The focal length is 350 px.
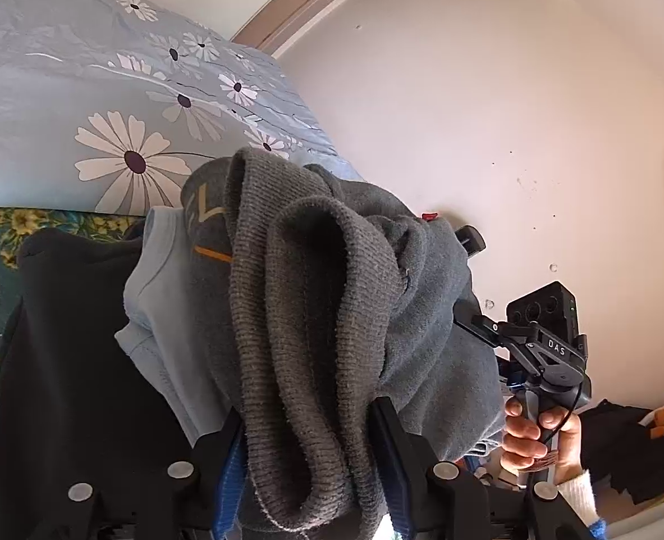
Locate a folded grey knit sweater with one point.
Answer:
[303,312]

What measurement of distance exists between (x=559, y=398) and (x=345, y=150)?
8.159 feet

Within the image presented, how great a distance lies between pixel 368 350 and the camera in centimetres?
11.1

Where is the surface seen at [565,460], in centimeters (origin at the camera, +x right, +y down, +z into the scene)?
(24.1, 17.9, 24.9)

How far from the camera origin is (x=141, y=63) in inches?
23.93

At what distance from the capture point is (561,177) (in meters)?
1.584

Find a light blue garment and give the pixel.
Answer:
(151, 312)

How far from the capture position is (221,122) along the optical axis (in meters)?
0.708

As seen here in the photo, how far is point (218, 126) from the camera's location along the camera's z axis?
68.3 cm

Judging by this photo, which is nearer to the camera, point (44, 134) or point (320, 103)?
point (44, 134)

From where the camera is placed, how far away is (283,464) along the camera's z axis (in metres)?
0.093

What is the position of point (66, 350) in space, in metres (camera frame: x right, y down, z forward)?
(-0.145, 0.040, 0.144)

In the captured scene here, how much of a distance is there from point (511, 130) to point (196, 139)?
73.48 inches

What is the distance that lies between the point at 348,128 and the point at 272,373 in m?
2.656

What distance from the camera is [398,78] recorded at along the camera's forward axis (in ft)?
7.425

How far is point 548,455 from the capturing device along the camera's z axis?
0.811 feet

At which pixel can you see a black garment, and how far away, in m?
[78,396], 0.132 m

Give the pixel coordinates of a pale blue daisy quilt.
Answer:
[22,104]

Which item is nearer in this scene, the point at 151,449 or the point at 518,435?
the point at 151,449

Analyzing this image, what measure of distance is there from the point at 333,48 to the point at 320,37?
0.277 meters

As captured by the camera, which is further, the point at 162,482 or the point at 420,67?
the point at 420,67
